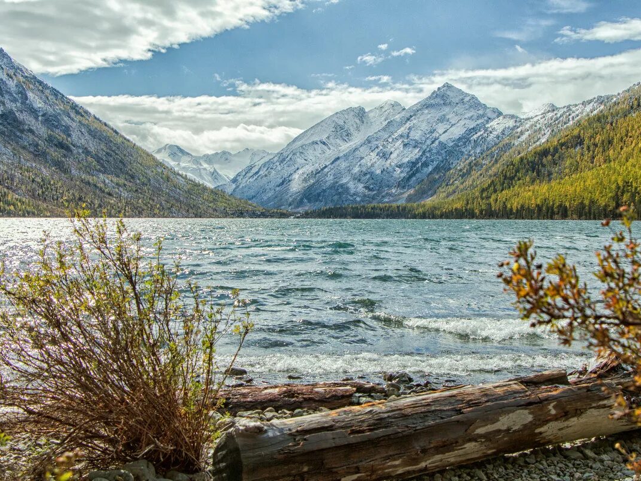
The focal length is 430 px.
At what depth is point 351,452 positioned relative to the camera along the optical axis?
5.80m

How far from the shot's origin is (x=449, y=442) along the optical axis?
6313 mm

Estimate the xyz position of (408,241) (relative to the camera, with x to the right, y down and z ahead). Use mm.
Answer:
(14085, 187, 69050)

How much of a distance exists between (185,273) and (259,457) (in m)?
29.3

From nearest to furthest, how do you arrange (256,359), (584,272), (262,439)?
(262,439) → (256,359) → (584,272)

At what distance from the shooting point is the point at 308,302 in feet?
76.4

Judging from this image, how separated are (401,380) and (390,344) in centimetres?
371

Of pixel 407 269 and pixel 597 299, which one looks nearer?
pixel 597 299

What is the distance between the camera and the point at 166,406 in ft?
19.3

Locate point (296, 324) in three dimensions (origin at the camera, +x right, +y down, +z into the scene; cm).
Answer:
(-104, 367, 1890)

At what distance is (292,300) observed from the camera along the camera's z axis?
23.6 metres

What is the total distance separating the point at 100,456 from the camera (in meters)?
6.04

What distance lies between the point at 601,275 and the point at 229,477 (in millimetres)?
4925

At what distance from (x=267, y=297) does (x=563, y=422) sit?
18424 mm

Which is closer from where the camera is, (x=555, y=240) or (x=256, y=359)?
(x=256, y=359)

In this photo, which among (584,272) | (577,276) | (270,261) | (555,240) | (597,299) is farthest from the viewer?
(555,240)

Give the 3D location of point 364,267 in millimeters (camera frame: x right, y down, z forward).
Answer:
(3725, 2259, 36245)

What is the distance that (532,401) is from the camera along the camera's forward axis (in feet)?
22.8

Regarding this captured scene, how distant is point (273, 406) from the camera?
33.5ft

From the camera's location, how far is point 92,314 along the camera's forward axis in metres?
5.80

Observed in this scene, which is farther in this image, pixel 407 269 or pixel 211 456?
pixel 407 269

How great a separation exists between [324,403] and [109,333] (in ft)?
19.7

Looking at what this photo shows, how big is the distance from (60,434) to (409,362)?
35.1 feet
